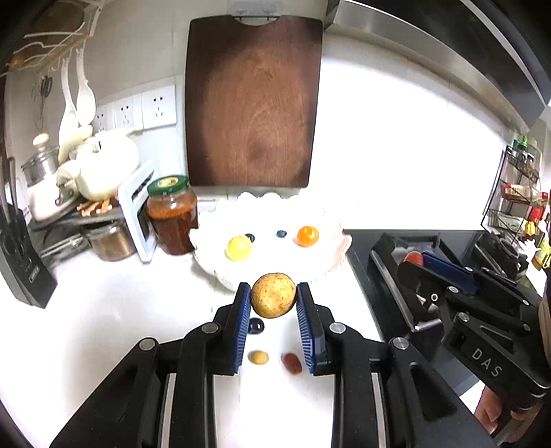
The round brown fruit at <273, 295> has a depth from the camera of 10.7 cm.
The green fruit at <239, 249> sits 36.4 cm from the camera.
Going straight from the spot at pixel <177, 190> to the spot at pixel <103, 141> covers 18.3 cm.
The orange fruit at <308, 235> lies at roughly 40.5 cm from the camera.
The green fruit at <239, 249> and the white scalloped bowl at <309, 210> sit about 18.6 cm from each other.
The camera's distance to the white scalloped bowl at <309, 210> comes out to 46.1 cm.
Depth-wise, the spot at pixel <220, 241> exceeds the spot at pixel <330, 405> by 22.4 cm.
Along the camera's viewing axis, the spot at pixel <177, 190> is 33.0 cm out.
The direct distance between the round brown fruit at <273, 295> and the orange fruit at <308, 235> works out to 30.7 cm.
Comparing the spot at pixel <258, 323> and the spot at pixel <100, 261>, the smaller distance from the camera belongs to the spot at pixel <258, 323>.
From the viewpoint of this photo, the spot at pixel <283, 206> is 48.4 cm away.
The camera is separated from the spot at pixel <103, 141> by 26.1 cm.
